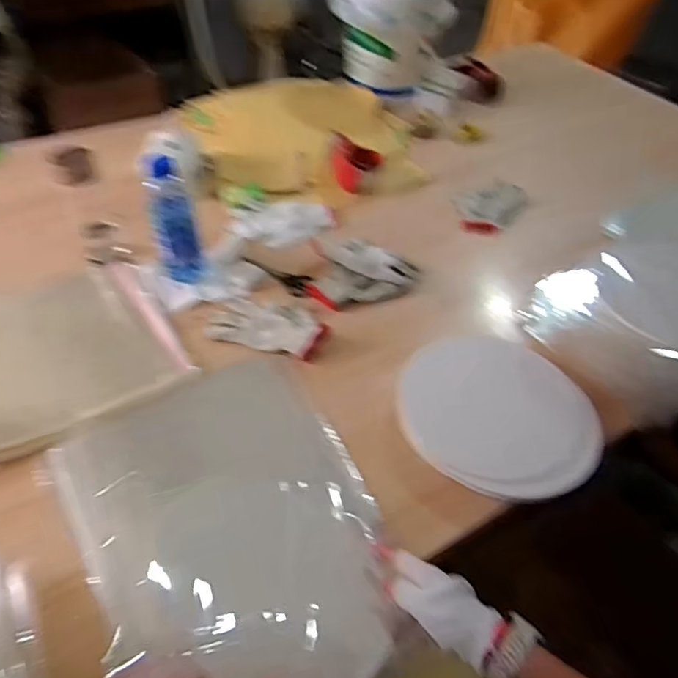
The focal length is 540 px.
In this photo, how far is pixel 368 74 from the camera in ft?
4.387

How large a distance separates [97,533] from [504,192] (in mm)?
923

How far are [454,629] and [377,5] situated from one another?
1.267 meters

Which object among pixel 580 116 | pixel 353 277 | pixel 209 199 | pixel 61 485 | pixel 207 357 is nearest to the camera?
pixel 61 485

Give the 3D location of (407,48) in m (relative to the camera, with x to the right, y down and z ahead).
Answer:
(0.166, -0.693, 1.314)

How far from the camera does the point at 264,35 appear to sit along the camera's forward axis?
54.43 inches

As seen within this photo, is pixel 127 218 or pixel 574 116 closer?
pixel 127 218

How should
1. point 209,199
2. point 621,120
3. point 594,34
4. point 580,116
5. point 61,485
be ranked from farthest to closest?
point 594,34 → point 580,116 → point 621,120 → point 209,199 → point 61,485

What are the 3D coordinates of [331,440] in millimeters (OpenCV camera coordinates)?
(-9, 132, 698)

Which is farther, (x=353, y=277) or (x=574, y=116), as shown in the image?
(x=574, y=116)

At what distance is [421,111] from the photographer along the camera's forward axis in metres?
1.326

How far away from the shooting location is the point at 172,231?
84.9 centimetres

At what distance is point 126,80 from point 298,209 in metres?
1.391

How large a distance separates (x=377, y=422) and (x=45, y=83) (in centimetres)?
200.0

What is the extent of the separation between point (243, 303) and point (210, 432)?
0.774 feet

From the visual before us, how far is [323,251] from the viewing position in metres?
0.930

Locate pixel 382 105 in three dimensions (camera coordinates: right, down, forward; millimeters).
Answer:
(110, -575, 1354)

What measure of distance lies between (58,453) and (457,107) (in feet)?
4.188

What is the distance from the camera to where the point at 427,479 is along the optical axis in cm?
67.7

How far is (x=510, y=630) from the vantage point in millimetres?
471

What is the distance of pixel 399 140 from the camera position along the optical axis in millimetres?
1183

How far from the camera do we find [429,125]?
1.320m

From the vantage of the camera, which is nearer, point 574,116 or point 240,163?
point 240,163
